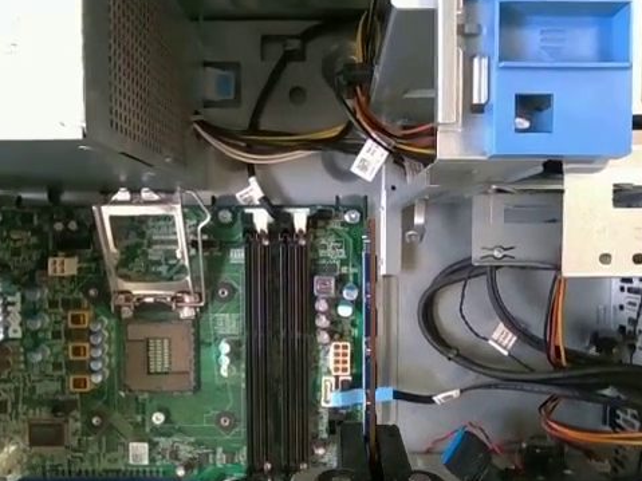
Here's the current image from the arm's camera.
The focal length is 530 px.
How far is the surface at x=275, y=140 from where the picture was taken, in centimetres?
30.5

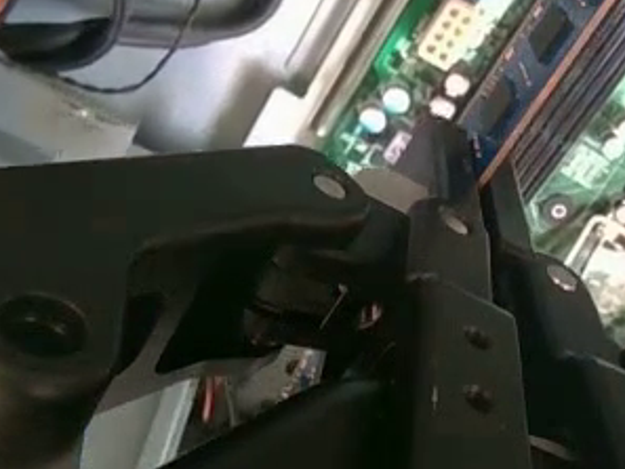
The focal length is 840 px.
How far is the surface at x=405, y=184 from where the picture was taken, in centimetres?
13.3

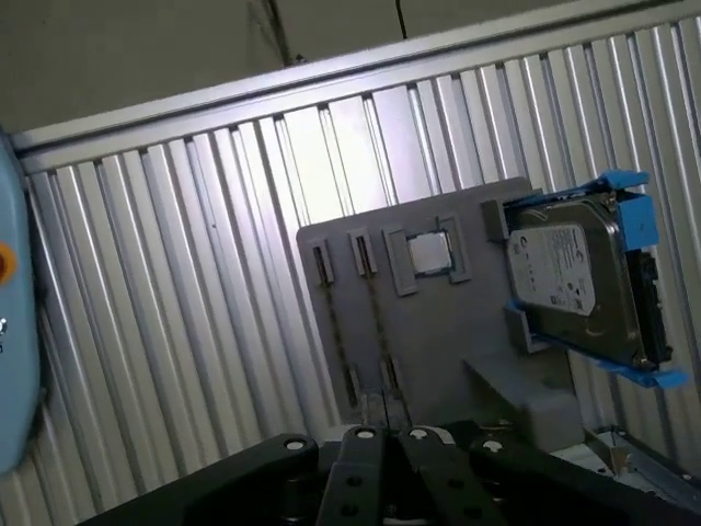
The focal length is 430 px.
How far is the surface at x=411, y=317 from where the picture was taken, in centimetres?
37.3

